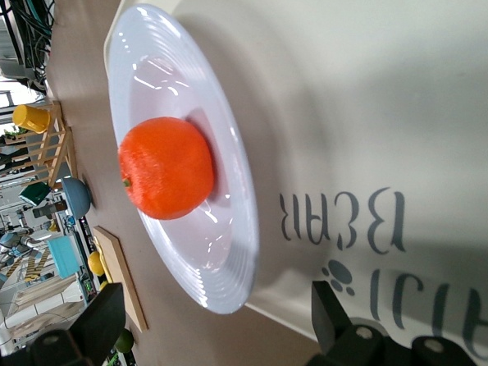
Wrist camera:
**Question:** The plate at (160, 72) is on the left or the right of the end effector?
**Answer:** Hmm, left.

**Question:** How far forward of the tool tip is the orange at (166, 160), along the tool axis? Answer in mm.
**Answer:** 43 mm or so.

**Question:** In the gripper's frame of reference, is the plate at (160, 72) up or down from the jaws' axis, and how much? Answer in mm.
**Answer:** Just 123 mm up.

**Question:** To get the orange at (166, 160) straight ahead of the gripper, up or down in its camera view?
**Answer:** Shift up, then it points at the orange at (166, 160).

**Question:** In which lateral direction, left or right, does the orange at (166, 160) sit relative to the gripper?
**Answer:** My answer: left.

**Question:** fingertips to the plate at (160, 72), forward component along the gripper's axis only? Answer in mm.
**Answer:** 86 mm forward.

